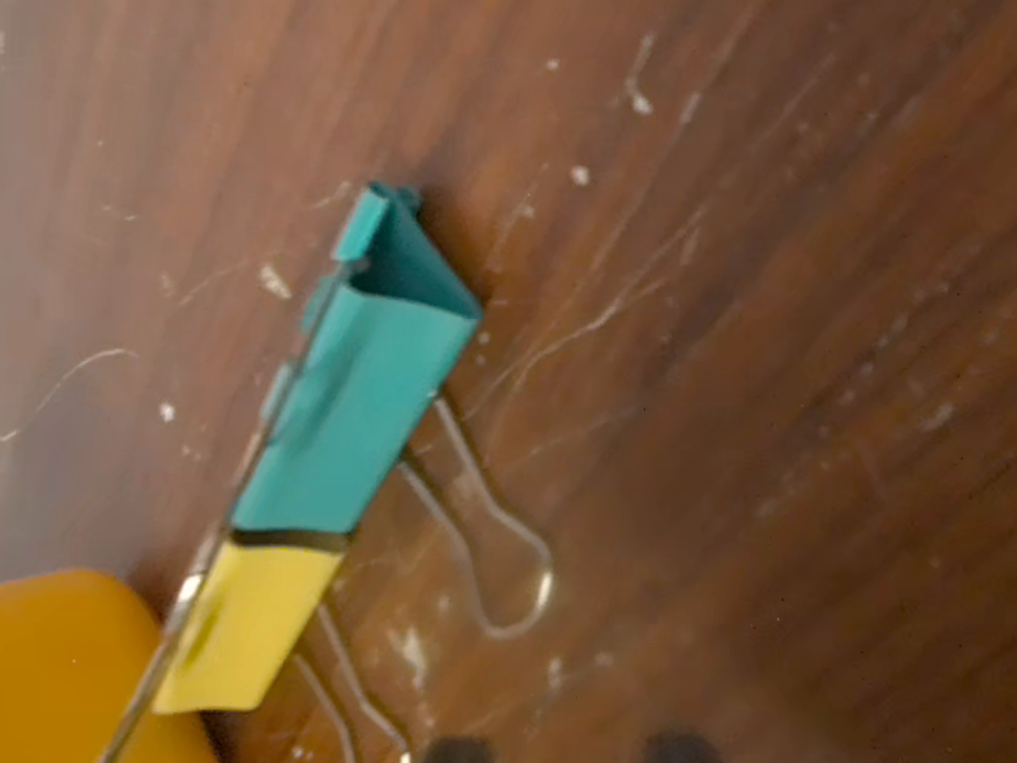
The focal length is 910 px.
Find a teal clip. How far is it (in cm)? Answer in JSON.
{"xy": [388, 318], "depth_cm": 13.1}
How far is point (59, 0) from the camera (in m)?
0.25
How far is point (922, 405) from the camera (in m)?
0.09
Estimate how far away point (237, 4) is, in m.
0.18
